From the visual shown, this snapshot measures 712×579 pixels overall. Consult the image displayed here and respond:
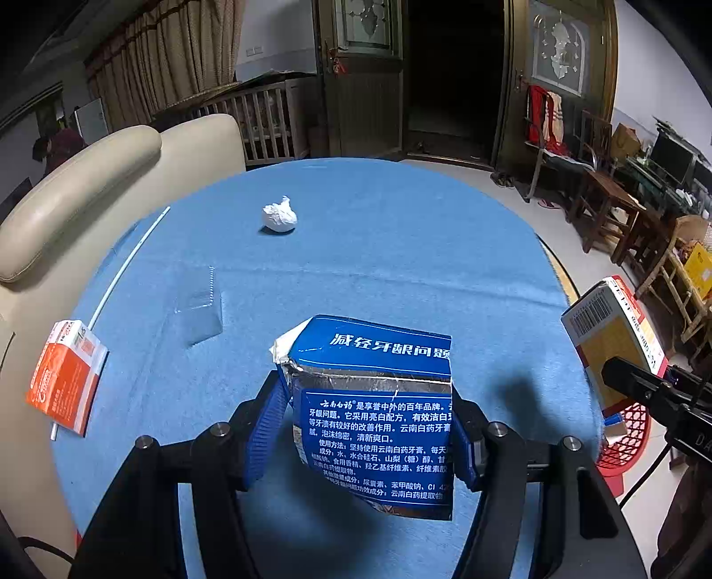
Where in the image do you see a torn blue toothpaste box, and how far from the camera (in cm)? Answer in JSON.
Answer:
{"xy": [378, 410], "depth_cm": 9.3}

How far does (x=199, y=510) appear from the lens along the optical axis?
0.136 ft

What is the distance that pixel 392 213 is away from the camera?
1.336 ft

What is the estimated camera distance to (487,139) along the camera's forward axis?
2.597m

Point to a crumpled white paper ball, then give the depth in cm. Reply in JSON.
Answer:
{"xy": [279, 216], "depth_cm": 36.3}

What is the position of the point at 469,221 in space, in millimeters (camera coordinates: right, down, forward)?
(180, -132, 392)

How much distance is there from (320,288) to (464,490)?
9.57 inches

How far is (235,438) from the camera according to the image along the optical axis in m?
0.073

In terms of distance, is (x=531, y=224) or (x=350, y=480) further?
(x=531, y=224)

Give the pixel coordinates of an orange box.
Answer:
(67,374)

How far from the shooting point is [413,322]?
0.265 meters

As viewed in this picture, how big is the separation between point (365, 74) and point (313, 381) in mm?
2082

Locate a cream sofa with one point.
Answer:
(89,187)

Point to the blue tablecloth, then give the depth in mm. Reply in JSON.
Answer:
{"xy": [378, 250], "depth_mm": 343}

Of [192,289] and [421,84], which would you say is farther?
[421,84]

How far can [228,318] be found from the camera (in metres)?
0.276

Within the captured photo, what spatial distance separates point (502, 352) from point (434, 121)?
3828 millimetres

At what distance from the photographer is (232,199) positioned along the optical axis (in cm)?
48.4

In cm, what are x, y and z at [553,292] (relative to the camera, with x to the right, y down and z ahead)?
(25.4, -1.6, 28.3)

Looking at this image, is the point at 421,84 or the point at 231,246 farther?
the point at 421,84

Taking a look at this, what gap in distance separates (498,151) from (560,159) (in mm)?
787

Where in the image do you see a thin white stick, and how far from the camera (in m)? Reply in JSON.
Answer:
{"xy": [129, 258], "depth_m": 0.375}

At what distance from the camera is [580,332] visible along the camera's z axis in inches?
5.71
